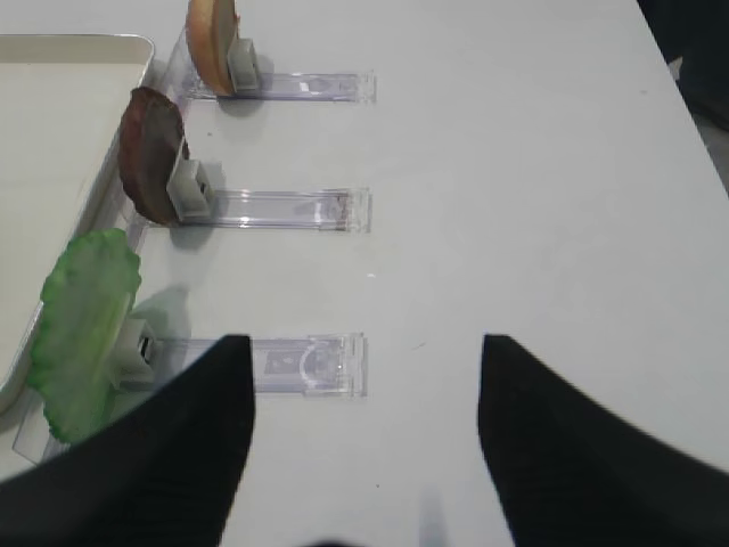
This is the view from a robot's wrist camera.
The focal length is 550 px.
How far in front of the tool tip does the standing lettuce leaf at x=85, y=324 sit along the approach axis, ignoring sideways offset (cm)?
The standing lettuce leaf at x=85, y=324: 14.5 cm.

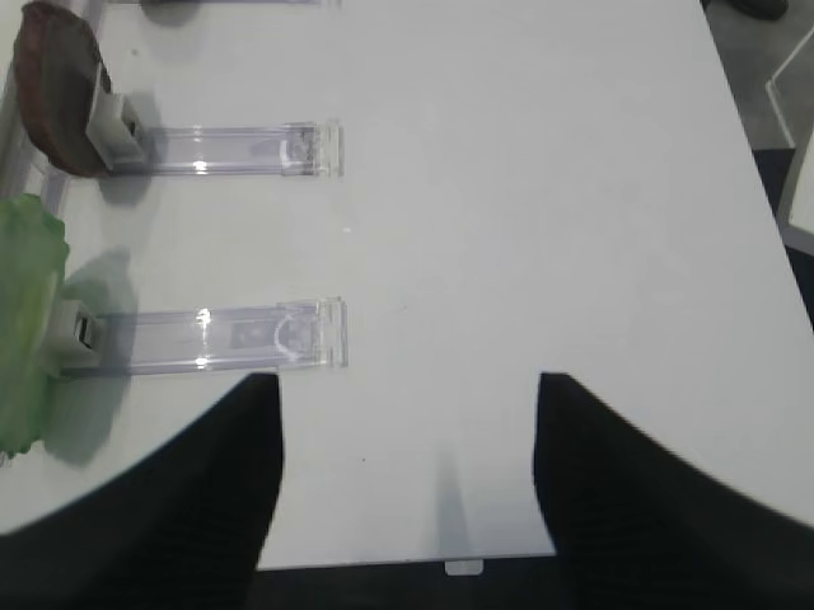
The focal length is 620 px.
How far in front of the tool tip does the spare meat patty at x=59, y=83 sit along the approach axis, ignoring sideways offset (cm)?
The spare meat patty at x=59, y=83: 22.8 cm.

